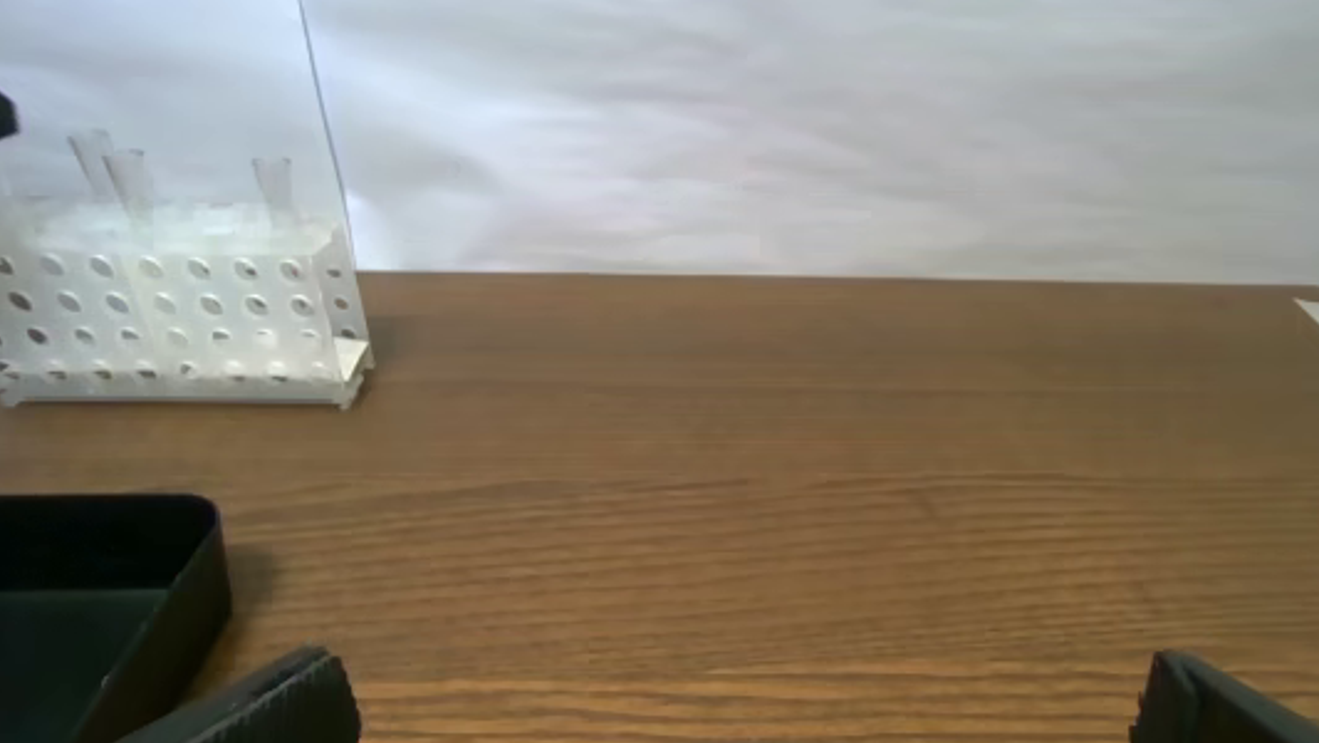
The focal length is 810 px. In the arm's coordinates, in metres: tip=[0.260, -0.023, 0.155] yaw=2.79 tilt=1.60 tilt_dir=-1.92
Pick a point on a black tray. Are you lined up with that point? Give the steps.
Black tray: at (90, 570)
Where the gripper would land if lowered straight down: below the image
Offset right in the image ≈ -0.261 m
Offset up in the image ≈ 0.154 m
Image right, in the arm's axes = (cos(yaw), sin(yaw)) = (cos(2.79), sin(2.79)) = (-0.939, 0.344)
Image up, in the arm's axes = (-sin(yaw), cos(yaw)) = (-0.344, -0.939)
Move = offset right * image right + offset up * image up = -0.261 * (-0.939, 0.344) + 0.154 * (-0.344, -0.939) = (0.192, -0.234) m
Goal = tip + move = (0.260, -0.023) + (0.192, -0.234) = (0.452, -0.257) m
Distance to move = sqrt(0.192^2 + (-0.234)^2) = 0.303 m
Lined up (within 0.02 m)? 0.303 >= 0.02, so no
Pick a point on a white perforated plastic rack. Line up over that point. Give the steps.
White perforated plastic rack: at (134, 298)
Where the gripper would land if lowered straight down: below the image
Offset right in the image ≈ -0.313 m
Offset up in the image ≈ 0.280 m
Image right, in the arm's axes = (cos(yaw), sin(yaw)) = (cos(2.79), sin(2.79)) = (-0.939, 0.344)
Image up, in the arm's axes = (-sin(yaw), cos(yaw)) = (-0.344, -0.939)
Move = offset right * image right + offset up * image up = -0.313 * (-0.939, 0.344) + 0.280 * (-0.344, -0.939) = (0.198, -0.371) m
Goal = tip + move = (0.260, -0.023) + (0.198, -0.371) = (0.458, -0.394) m
Distance to move = sqrt(0.198^2 + (-0.371)^2) = 0.421 m
Lined up to begin with (within 0.02 m)? 0.421 >= 0.02, so no
